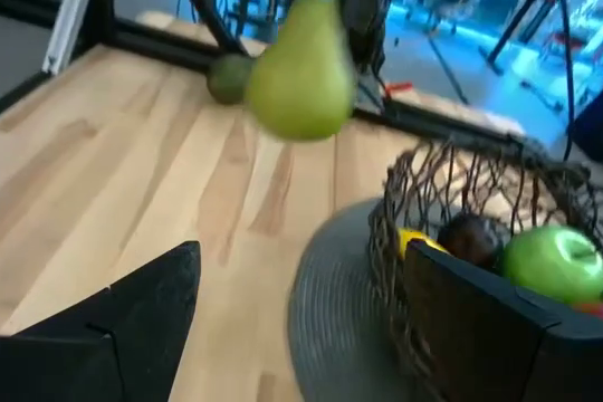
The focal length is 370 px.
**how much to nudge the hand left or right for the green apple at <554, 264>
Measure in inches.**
From here, 9.0 in to the right.

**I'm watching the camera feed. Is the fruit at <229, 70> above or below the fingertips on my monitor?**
In the image, the fruit at <229, 70> is above the fingertips.

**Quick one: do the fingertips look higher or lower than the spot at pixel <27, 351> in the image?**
In the image, the fingertips appear higher than the spot at pixel <27, 351>.

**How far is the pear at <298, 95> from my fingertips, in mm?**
That's about 141 mm.

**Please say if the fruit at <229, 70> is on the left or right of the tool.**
It's left for the fruit at <229, 70>.

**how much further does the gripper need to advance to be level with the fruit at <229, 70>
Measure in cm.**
About 41.0 cm.

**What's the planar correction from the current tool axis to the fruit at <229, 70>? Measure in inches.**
Shift 2.9 in to the left and 1.8 in up.

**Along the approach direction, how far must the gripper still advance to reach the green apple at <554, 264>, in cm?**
Around 17.5 cm forward.

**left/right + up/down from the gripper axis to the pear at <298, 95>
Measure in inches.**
In the end effector's frame, pointing the fingers straight at the pear at <298, 95> calls for a shift of 0.1 in to the right and 1.4 in up.

